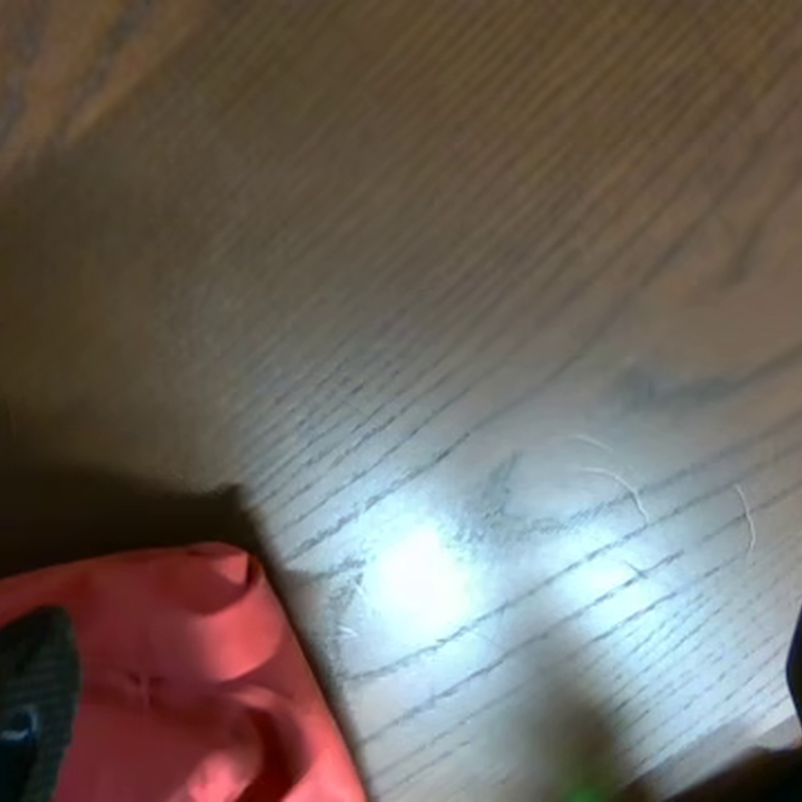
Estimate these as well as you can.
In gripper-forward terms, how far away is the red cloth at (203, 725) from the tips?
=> 0.121 m ahead.
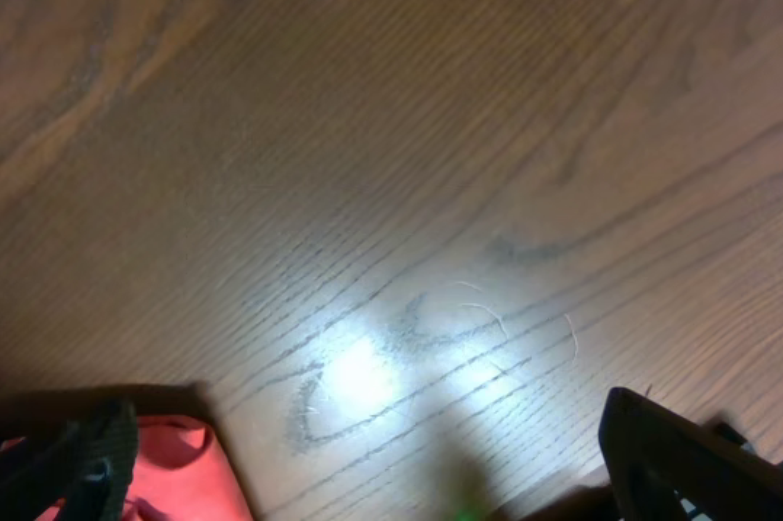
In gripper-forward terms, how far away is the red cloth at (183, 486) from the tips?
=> 0.119 m ahead.
